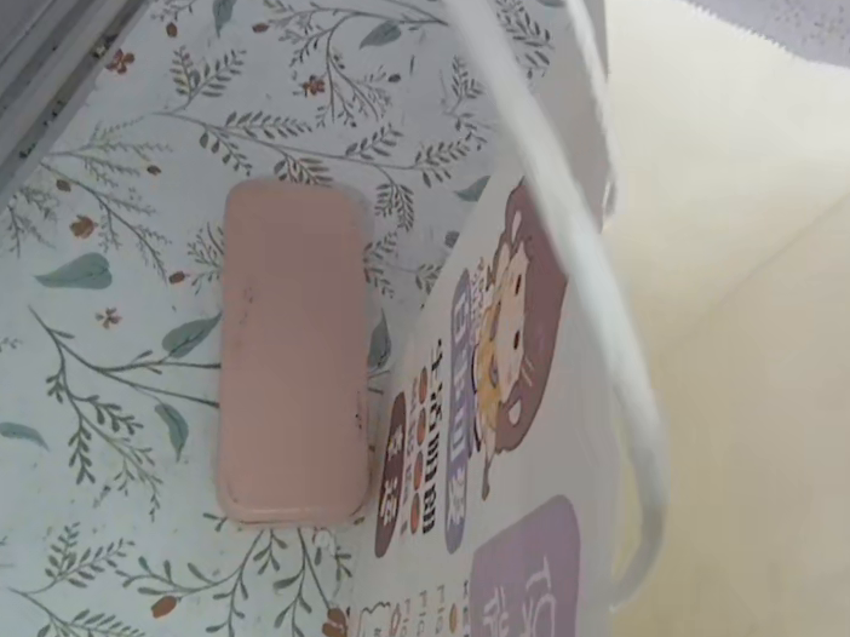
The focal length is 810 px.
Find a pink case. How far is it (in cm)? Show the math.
Position in the image: (296, 453)
Edges: (293, 184), (293, 523)
Apparent span = 523 - 184 = 339 px
Physical span ~ 16.1 cm
Depth = focal length * physical span / apparent span = 810 * 16.1 / 339 = 38.5 cm
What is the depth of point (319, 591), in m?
0.383
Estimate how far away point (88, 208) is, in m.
0.419
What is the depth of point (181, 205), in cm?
43.5
